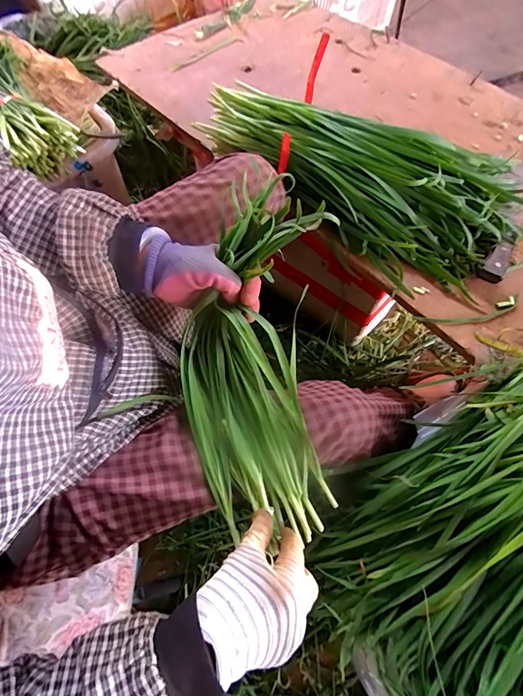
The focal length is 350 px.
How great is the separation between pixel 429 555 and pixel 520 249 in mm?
416

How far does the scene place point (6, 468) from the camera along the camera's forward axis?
0.805 ft

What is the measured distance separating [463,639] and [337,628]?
127 mm

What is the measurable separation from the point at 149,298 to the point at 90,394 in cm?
15.0

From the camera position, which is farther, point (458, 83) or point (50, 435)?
point (458, 83)

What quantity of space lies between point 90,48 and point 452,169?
1073 mm

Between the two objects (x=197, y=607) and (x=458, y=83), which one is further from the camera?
(x=458, y=83)

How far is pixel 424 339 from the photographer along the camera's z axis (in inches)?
32.91

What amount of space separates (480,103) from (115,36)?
99.0 centimetres

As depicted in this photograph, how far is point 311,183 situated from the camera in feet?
1.552

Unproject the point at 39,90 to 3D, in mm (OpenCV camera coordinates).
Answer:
(-430, -499, 669)

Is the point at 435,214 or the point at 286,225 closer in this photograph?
the point at 286,225

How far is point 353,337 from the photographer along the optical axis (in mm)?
754

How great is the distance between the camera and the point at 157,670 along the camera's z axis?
0.768 ft

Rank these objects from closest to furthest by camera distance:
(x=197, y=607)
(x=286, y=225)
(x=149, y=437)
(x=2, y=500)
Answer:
(x=2, y=500) < (x=197, y=607) < (x=286, y=225) < (x=149, y=437)

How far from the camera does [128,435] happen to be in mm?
384

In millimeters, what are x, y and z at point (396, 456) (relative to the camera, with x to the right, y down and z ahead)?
(166, 133, 424)

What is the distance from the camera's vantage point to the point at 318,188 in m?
0.473

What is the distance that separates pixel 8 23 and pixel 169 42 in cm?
54.5

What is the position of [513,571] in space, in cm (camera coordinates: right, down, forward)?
(26.1, 23.2, 35.7)

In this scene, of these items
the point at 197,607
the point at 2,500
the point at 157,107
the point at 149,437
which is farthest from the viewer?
the point at 157,107

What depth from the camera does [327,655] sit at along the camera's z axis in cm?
61.0

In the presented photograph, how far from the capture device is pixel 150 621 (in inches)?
10.21
